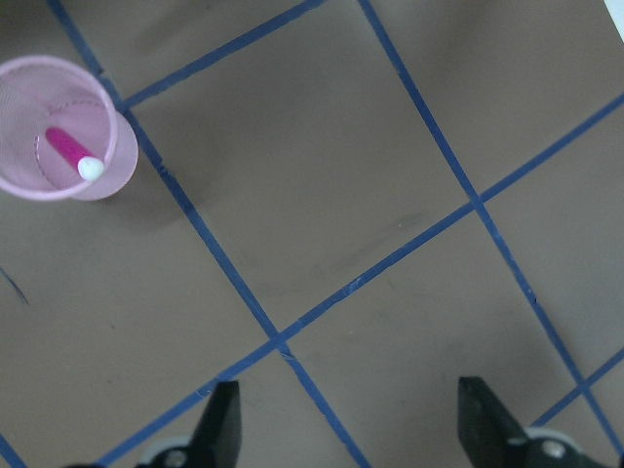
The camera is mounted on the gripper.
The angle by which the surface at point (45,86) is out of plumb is 0 deg.
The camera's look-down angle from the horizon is 79 deg.
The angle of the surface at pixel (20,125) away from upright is 2 deg.
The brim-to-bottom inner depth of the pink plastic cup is 0.093 metres.
